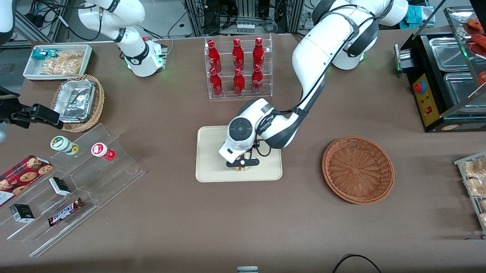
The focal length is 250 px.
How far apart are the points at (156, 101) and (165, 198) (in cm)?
48.8
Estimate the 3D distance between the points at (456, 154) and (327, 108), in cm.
56.9
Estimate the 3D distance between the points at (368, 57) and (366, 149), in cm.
51.0
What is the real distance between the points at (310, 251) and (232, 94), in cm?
77.3
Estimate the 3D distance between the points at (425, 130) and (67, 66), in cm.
173.9
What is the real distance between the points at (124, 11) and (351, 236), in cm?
122.8
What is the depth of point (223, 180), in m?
1.07
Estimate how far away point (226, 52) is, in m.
1.33
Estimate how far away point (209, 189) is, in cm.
107.0
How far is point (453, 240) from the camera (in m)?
0.95
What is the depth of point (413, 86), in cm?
120.8
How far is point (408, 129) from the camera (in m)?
1.13
